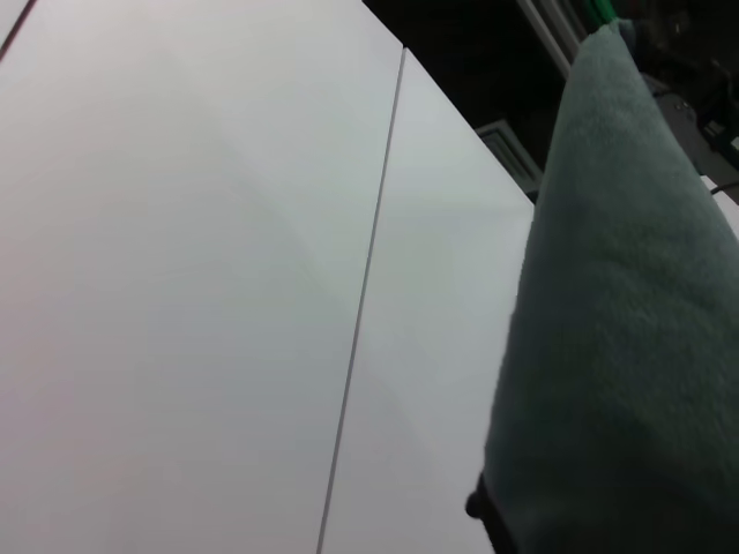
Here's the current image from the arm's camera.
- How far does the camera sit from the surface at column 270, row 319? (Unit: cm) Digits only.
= 60
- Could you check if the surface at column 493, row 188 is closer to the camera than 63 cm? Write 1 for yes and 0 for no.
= 0
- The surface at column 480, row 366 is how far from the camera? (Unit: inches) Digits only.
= 33
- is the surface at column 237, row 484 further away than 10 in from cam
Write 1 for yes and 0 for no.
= 1
